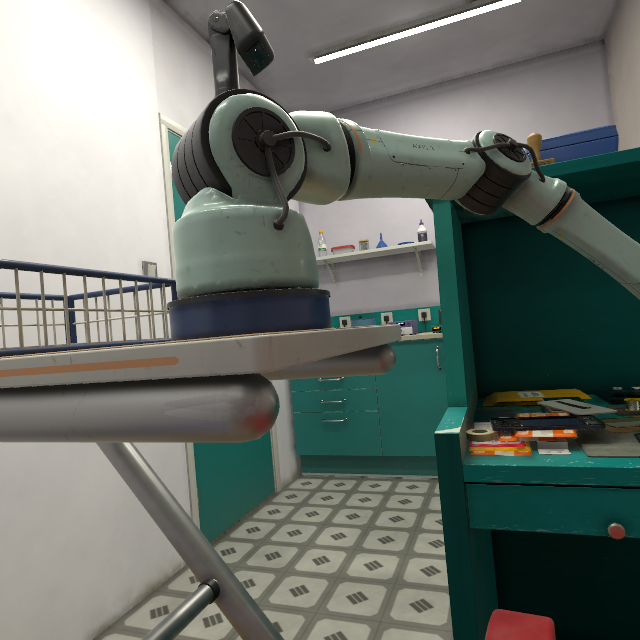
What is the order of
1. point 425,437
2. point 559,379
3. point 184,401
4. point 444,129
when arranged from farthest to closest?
1. point 444,129
2. point 425,437
3. point 559,379
4. point 184,401

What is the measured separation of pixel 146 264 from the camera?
6.541ft

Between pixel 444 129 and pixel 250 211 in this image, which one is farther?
pixel 444 129

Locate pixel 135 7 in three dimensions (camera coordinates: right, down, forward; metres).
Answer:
(-0.825, -1.398, 2.096)

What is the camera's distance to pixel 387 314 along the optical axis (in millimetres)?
3407

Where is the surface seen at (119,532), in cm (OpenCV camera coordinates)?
(-74.4, 78.8, 173.9)

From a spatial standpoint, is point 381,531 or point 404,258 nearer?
point 381,531

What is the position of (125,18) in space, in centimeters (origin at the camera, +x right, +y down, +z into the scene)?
(-84.2, -130.5, 202.8)

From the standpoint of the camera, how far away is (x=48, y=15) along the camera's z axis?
5.435ft

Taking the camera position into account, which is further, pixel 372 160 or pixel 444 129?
pixel 444 129

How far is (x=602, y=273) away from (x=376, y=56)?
2.39 m

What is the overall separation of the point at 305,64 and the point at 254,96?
9.298 ft

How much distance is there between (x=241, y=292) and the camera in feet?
1.39

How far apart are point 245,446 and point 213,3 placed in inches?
91.06

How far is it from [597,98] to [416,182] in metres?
3.11

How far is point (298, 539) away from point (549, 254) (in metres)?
1.74

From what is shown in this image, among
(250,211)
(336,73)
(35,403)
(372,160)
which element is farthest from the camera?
(336,73)

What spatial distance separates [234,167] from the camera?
446 millimetres

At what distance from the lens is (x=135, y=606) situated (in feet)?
5.80

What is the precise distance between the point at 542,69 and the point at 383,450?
2.69 metres

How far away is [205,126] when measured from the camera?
17.48 inches

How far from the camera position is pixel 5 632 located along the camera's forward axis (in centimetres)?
132.7

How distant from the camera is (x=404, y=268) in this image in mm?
3409
